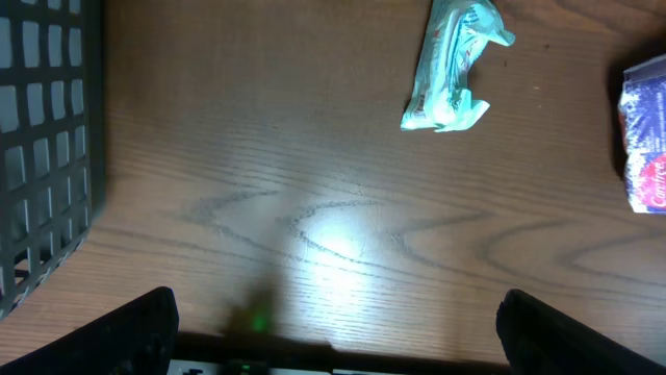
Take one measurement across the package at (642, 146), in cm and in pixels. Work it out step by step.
Actual span ~ 13.7 cm
Endpoints: (642, 64), (642, 211)
Span in the image = 211 - 64 = 147 px
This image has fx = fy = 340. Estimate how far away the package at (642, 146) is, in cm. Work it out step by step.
Distance = focal length * actual span / span in the image = 340 * 13.7 / 147 = 31.7 cm
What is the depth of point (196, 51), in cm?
29.5
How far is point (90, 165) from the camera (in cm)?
29.0
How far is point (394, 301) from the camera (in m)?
0.39
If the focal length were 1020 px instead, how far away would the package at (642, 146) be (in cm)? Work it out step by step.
Distance = focal length * actual span / span in the image = 1020 * 13.7 / 147 = 95.1 cm
